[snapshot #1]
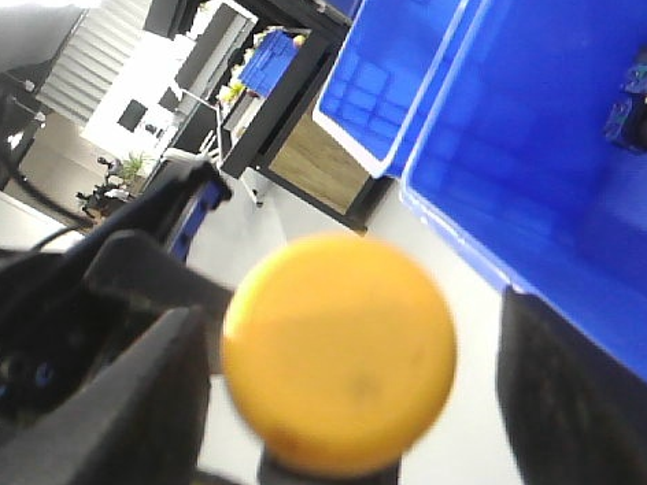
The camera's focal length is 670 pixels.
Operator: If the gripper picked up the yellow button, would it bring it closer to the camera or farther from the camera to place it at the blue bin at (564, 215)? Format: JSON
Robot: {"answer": "farther"}
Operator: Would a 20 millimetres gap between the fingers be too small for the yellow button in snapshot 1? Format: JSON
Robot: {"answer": true}
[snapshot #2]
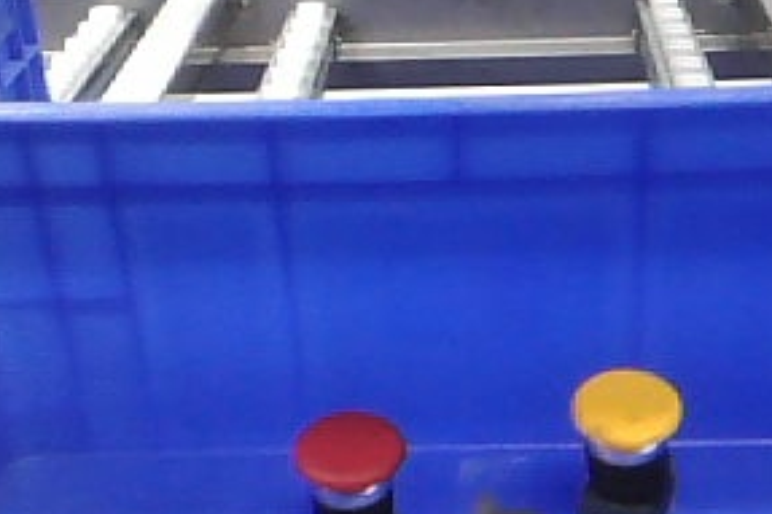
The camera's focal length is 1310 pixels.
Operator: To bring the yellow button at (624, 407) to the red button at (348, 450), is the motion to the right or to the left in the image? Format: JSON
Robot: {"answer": "left"}
